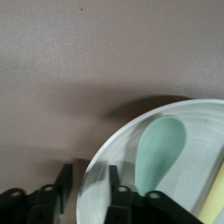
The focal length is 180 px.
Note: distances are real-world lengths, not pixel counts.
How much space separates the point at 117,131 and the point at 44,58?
85mm

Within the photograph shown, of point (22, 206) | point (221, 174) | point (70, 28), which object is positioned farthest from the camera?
point (221, 174)

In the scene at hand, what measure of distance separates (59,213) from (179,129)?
0.112 m

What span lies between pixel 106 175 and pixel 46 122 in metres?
0.073

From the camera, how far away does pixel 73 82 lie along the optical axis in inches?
5.98

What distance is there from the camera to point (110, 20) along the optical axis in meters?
0.145

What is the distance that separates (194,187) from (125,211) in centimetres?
11.6

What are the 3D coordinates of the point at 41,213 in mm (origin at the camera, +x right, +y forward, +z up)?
(-34, 84, -49)

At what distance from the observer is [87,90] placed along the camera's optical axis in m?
0.154

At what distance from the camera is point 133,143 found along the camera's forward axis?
164mm

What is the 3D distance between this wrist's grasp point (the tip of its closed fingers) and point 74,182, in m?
0.018

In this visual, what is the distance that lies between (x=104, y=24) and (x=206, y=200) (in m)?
0.187

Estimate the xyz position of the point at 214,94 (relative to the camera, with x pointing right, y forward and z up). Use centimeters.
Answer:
(9.0, 16.4, 1.5)

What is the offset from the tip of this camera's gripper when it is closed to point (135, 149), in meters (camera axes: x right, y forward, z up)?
(0.041, 0.002, 0.030)

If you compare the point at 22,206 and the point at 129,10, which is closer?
the point at 22,206

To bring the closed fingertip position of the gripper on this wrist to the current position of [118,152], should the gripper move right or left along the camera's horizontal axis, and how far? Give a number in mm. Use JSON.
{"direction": "right", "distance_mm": 26}

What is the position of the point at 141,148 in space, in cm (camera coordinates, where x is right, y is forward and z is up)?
(2.6, 15.7, -3.2)

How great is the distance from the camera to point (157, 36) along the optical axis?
0.151 metres

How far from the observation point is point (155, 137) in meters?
0.155

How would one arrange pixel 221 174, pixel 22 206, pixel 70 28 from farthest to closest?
1. pixel 221 174
2. pixel 70 28
3. pixel 22 206

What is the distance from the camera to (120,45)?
0.149 metres

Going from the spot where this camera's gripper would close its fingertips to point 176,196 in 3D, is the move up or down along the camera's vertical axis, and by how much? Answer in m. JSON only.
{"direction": "down", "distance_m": 0.019}

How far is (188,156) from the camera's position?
0.171m

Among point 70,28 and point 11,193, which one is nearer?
point 11,193

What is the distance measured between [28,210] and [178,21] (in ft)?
0.568

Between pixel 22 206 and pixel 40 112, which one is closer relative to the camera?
pixel 22 206

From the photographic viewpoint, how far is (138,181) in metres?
0.162
